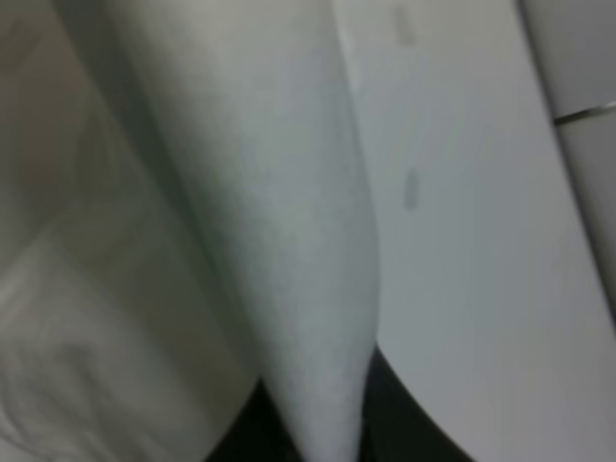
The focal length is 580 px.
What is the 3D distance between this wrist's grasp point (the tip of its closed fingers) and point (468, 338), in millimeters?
396

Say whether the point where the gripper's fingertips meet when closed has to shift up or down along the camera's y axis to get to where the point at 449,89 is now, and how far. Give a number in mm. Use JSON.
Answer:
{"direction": "up", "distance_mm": 153}

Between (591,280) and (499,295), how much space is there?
0.111 metres

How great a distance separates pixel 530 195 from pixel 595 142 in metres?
0.087

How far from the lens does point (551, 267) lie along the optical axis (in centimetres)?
52.9

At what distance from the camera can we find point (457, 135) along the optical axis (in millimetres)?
490

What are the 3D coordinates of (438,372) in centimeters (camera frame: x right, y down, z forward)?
(10.9, 11.3, 47.6)

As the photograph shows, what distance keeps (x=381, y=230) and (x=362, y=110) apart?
3.71 inches

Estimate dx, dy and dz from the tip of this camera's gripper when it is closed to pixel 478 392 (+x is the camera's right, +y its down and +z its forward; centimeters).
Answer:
(14.2, 10.2, 37.4)

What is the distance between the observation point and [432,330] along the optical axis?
0.475 meters

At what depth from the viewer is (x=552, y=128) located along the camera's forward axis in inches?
21.45

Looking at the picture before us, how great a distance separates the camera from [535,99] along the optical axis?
1.730 ft

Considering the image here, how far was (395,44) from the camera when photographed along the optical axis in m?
0.469

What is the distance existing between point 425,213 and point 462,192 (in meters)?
0.041

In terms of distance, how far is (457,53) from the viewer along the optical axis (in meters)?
0.494

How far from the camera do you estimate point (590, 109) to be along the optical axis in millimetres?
536

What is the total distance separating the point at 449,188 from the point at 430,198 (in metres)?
0.022

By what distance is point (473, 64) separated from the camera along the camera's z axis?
1.642 feet

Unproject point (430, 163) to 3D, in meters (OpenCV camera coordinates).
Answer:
(0.103, -0.059, 0.476)

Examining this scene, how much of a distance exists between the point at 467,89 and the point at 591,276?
21.4 centimetres

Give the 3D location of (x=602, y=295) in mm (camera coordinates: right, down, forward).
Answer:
(280, 57, 553)
